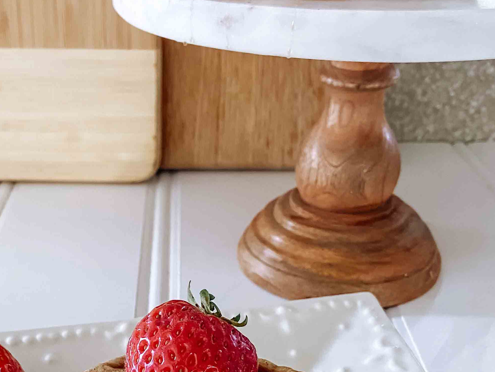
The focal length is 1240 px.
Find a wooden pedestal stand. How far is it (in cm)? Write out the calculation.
Location: (343, 205)
Edges: (331, 293), (363, 63)
Size in the image = sqrt((363 - 331)**2 + (293 - 63)**2) = 232 px
True size ~ 9.2 cm
Distance = focal length * true size / size in the image = 1240 * 9.2 / 232 = 49.2 cm
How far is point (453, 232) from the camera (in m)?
0.54
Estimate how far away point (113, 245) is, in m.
0.54
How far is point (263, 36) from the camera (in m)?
0.40
